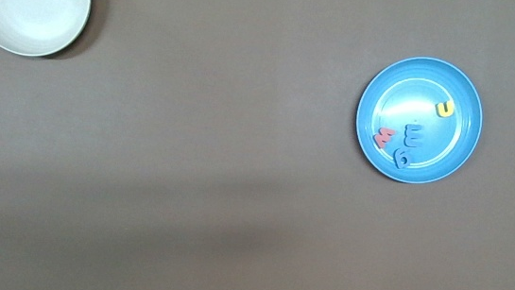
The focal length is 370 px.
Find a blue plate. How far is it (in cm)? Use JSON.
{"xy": [419, 112], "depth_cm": 59.4}
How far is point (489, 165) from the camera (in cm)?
60.6
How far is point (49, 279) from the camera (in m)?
0.660
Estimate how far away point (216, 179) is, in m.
0.625
